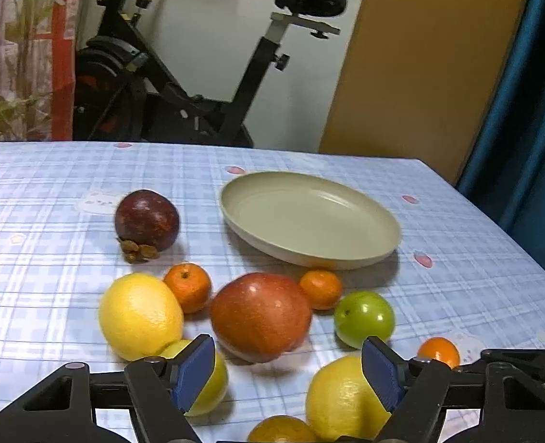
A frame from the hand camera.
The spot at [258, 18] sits 119 centimetres from the camera.
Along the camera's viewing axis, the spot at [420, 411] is 7 centimetres out.
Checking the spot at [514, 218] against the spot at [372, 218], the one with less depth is the spot at [372, 218].
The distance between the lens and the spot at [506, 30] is 53 centimetres.
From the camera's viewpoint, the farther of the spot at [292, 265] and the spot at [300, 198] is the spot at [300, 198].
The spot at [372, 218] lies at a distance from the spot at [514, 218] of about 41 centimetres.
